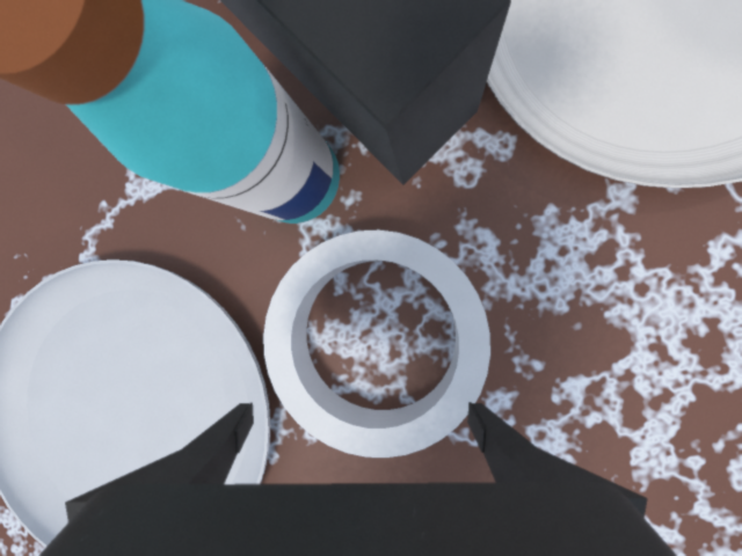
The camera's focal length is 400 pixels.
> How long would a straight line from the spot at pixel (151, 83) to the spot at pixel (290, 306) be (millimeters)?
115 millimetres
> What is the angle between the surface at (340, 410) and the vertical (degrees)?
0°
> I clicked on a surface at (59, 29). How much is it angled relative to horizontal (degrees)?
0°
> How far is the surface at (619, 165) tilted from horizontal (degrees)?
25°
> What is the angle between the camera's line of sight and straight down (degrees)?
8°
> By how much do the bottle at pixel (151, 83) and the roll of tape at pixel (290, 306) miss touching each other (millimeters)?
17 millimetres
